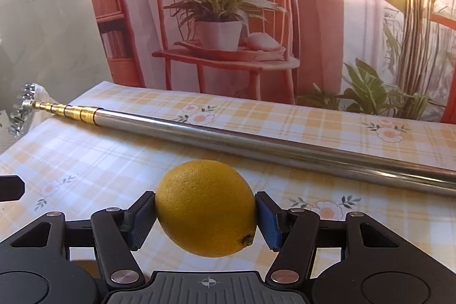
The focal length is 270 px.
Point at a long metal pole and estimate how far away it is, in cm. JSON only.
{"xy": [352, 165], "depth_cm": 23.8}
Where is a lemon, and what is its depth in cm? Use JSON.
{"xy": [204, 203], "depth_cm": 11.2}
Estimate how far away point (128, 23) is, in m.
0.83
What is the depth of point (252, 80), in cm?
72.5
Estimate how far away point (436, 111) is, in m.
0.46
